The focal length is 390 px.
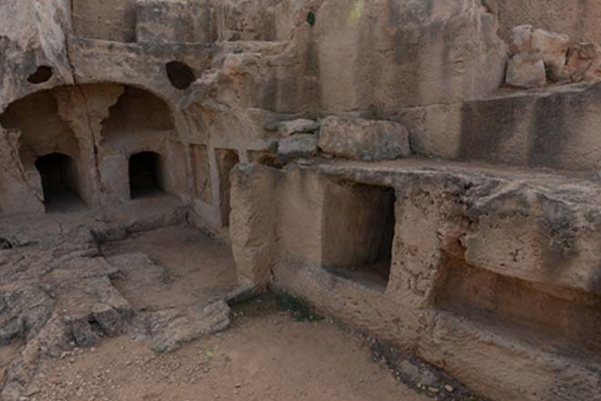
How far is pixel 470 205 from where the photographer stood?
3.31 metres

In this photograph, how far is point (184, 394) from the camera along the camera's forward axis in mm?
3698

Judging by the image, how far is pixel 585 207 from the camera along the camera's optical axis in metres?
2.76

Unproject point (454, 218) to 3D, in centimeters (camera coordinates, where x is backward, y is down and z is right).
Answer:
(-348, 16, 134)

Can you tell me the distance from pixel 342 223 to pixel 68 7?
6589 mm

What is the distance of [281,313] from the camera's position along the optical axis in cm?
499

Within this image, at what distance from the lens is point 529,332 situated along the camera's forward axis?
343cm

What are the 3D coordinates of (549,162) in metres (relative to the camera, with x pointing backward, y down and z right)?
(-3.71, -0.36, 2.31)

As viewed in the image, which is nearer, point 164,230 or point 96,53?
point 96,53

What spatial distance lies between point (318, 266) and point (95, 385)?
8.62 ft

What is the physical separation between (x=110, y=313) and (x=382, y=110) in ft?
14.0

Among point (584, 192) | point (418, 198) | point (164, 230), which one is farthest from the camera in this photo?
point (164, 230)

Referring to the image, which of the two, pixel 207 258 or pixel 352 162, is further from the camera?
pixel 207 258

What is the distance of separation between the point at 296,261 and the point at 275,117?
2.12 meters

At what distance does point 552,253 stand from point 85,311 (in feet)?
16.1

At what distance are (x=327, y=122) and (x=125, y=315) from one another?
3451mm

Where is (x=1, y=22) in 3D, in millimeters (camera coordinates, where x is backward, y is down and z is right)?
(-6108, -2938, -4934)

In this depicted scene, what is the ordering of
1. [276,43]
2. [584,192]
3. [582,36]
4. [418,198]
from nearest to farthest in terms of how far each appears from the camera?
1. [584,192]
2. [418,198]
3. [582,36]
4. [276,43]

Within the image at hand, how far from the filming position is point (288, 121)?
560 centimetres

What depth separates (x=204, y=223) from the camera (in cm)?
817

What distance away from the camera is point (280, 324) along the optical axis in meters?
4.78

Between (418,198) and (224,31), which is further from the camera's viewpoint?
(224,31)

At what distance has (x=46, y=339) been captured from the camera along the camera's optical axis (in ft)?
13.8
